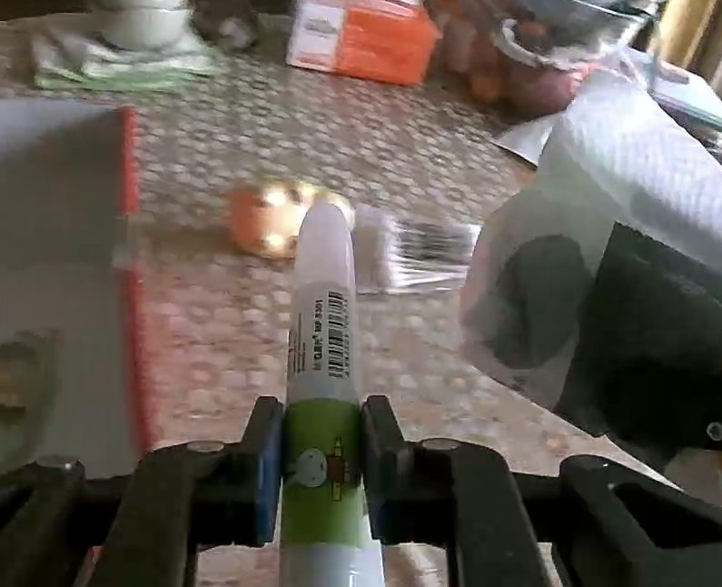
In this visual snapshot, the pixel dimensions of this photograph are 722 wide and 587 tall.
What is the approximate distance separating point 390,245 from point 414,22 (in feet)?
0.910

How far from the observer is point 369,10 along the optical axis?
1.921 feet

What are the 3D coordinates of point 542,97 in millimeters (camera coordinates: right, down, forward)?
(182, -192, 641)

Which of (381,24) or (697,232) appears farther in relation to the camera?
(381,24)

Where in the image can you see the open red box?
[125, 339]

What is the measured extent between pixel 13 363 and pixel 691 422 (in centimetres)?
28.6

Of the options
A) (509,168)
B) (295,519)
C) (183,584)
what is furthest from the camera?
(509,168)

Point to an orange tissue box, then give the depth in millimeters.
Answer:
(360, 28), 594 millimeters

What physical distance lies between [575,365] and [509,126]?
51.8 centimetres

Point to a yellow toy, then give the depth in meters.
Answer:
(278,219), 0.393 meters

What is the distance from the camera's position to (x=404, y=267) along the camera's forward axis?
42.6 centimetres

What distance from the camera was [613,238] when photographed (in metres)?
0.154

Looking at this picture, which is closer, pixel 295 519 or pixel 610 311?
pixel 295 519

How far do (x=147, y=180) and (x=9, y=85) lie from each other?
0.577ft

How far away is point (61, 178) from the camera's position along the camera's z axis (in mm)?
331

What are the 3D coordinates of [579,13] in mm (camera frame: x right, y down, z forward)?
(214, -265, 591)

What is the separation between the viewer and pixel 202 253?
41.3cm

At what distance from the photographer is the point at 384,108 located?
603 mm

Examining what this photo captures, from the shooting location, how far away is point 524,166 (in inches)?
23.45

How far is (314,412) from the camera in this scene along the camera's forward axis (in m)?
0.141
